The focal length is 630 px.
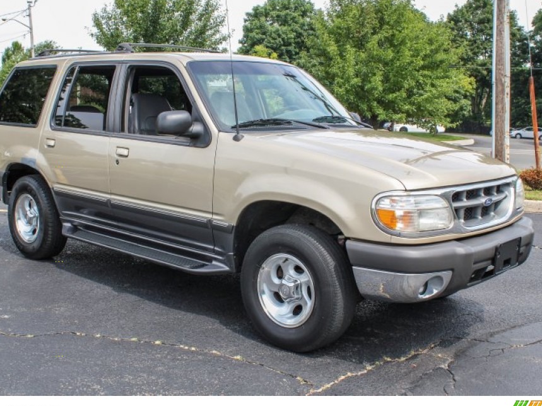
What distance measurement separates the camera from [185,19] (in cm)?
2147

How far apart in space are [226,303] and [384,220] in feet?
6.47

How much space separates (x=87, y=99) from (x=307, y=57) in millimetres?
29638

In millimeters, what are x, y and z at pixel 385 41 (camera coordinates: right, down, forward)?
(4685, -6617, 25936)

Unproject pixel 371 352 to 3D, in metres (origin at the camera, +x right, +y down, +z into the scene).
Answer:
(0.67, 0.99, 4.24)

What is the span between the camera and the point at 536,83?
67828 mm

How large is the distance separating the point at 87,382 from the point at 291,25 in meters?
56.8

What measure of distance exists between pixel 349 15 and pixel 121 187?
71.0 ft

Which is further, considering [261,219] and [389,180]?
[261,219]

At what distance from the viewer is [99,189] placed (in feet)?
17.8

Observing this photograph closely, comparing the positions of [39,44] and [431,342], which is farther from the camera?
[39,44]

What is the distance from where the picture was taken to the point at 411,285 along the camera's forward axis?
12.2ft

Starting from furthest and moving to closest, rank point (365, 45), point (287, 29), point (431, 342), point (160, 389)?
point (287, 29) → point (365, 45) → point (431, 342) → point (160, 389)

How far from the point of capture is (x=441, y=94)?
89.3ft

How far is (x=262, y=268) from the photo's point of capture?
168 inches

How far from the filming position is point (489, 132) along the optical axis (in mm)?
71081

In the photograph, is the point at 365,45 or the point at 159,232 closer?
the point at 159,232

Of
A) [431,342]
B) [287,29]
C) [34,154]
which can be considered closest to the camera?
[431,342]

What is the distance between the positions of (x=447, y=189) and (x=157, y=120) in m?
2.04

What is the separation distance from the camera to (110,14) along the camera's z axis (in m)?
21.5

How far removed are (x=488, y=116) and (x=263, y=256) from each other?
73343 mm

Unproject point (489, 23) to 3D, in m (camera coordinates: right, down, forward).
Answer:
(23.29, -19.17, 67.53)

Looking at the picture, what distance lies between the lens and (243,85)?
16.5 ft
